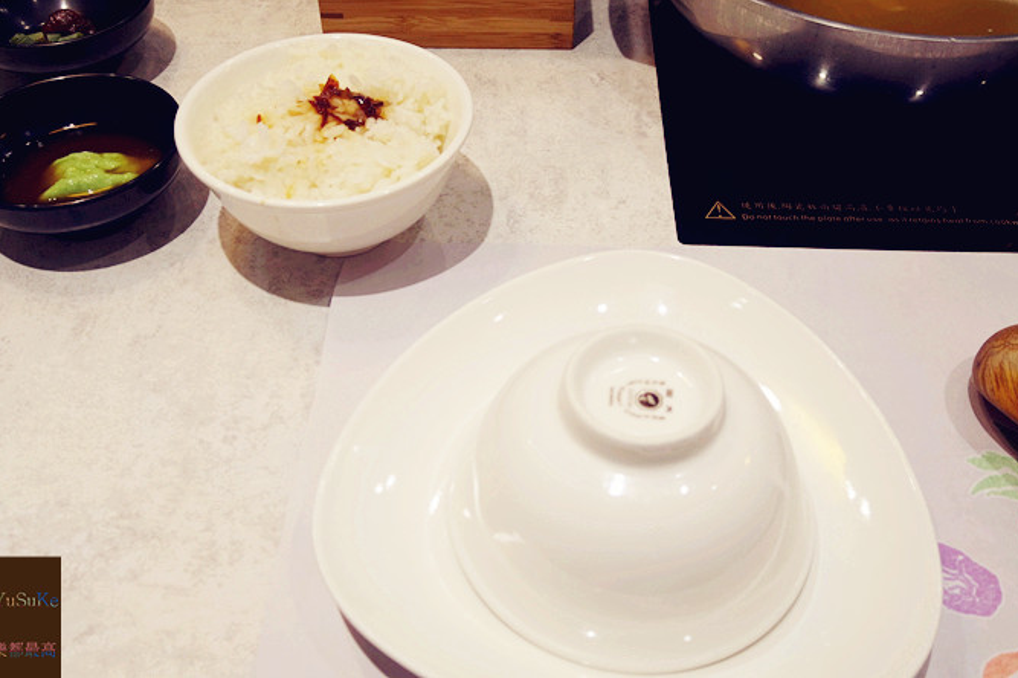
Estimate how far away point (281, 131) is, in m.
0.385
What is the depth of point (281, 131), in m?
0.385
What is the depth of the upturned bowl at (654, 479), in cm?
28.9
